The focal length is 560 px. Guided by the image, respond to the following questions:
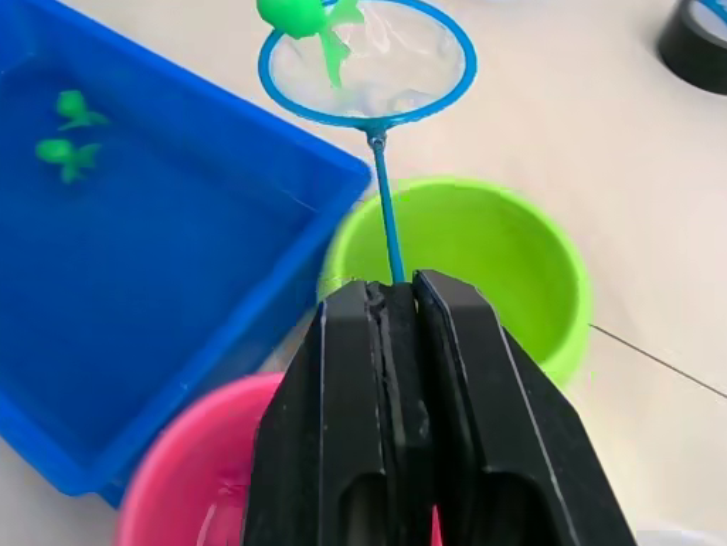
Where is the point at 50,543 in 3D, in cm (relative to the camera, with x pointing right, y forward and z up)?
(-13.7, 24.3, -11.8)

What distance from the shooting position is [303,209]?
330 millimetres

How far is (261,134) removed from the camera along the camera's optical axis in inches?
12.23

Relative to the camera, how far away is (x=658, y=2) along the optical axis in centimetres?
49.5

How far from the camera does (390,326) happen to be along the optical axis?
0.076 meters

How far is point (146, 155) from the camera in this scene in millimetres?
351

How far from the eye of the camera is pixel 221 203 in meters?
0.333

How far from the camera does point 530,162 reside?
0.384 m

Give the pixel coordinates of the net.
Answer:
[367,58]

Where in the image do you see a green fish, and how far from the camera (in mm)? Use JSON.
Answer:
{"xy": [296, 6], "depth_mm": 174}

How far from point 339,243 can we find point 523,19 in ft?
1.118

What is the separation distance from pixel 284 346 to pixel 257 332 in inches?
1.41

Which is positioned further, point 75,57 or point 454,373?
point 75,57

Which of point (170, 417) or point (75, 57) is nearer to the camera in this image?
point (170, 417)

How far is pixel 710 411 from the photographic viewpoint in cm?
29.1

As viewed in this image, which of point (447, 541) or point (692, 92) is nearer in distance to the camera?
point (447, 541)

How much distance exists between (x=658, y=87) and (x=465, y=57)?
0.336 m

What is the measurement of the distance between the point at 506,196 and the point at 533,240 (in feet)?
0.078

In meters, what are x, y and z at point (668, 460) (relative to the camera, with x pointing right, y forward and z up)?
(0.152, 0.278, -0.094)
